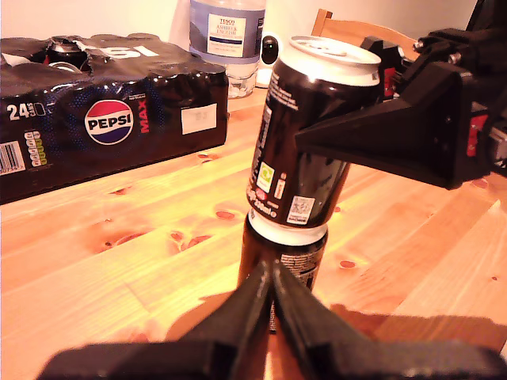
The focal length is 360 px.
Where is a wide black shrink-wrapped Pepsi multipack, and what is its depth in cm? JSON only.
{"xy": [141, 102], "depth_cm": 45.8}
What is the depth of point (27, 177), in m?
0.402
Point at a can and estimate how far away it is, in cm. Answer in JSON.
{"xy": [325, 78], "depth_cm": 18.3}
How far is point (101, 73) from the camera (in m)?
0.448
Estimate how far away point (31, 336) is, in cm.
27.7
